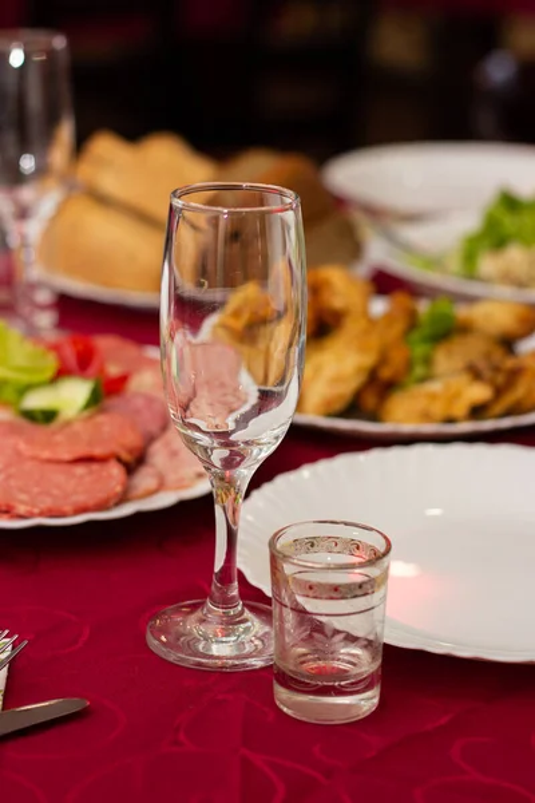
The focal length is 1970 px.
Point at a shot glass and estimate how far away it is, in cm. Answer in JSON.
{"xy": [328, 620], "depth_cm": 69.3}
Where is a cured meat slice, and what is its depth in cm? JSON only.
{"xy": [83, 439], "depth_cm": 86.9}
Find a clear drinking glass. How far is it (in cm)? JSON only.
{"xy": [228, 384], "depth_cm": 72.3}
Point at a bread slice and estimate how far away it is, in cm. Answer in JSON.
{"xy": [141, 170], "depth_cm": 133.7}
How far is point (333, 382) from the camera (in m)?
0.994
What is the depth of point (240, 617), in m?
0.762
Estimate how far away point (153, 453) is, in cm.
90.6
